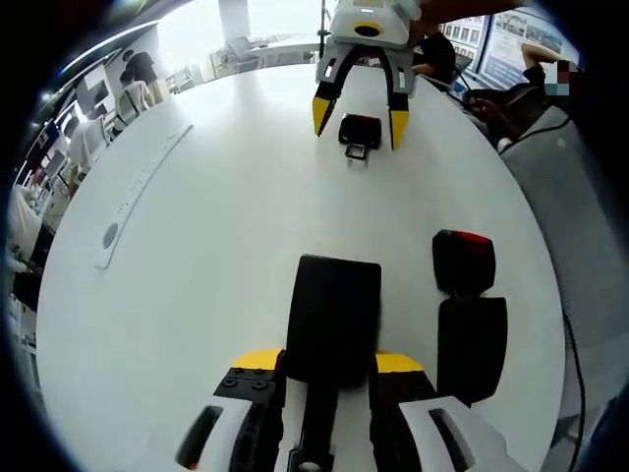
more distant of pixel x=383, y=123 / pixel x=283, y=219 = pixel x=383, y=123
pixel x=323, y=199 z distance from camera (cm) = 18.0
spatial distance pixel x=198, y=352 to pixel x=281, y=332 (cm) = 6.8
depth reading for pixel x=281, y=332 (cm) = 12.9
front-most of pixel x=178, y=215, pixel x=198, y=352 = pixel x=198, y=352
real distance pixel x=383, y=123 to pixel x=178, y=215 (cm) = 29.0
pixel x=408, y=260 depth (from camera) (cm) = 15.4
